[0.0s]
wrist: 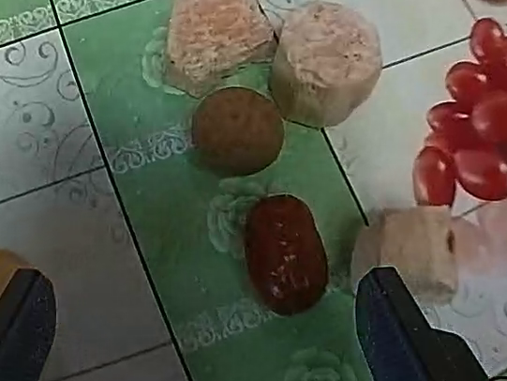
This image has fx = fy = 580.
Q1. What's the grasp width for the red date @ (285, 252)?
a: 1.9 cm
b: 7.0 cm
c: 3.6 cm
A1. a

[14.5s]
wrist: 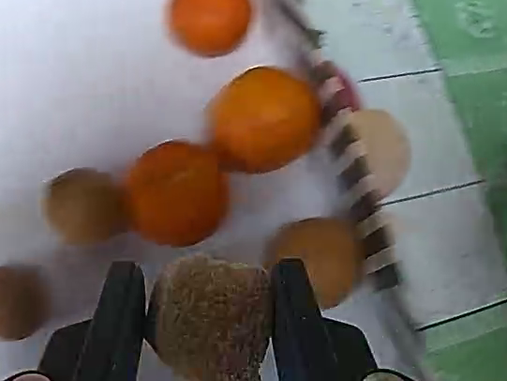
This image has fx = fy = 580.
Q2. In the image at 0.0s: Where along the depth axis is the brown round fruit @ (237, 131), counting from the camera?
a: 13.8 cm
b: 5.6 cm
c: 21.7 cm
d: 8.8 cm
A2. a

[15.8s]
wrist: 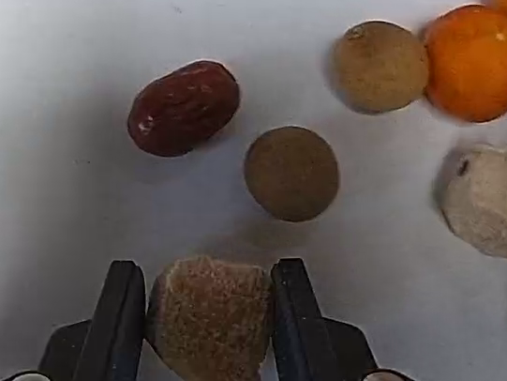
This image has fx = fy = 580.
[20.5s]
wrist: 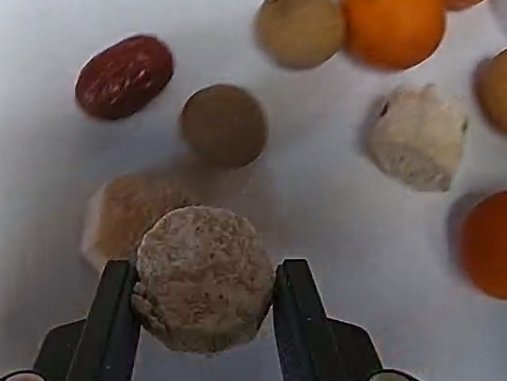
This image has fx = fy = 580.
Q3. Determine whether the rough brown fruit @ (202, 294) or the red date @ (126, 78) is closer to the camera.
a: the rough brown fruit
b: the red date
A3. a

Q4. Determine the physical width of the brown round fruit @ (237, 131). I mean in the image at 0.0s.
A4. 2.3 cm

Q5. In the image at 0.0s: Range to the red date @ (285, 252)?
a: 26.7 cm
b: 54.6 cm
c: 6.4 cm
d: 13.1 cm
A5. d

